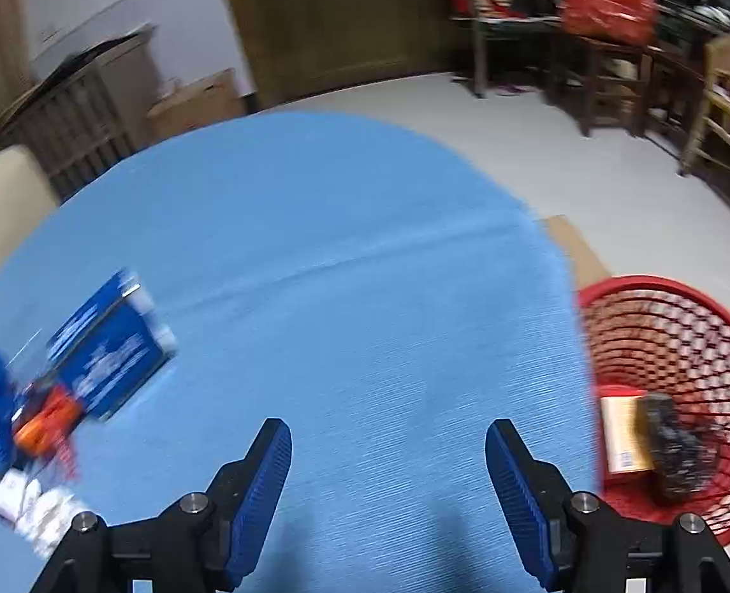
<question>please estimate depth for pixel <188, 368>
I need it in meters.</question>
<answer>Around 0.24 meters.</answer>
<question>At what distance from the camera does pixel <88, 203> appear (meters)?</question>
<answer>Roughly 0.50 meters.</answer>
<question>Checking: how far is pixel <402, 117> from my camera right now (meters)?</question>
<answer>Estimated at 1.82 meters.</answer>
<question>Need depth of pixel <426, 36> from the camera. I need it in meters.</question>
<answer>Somewhere near 2.08 meters.</answer>
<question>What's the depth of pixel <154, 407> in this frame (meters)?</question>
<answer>About 0.23 meters.</answer>
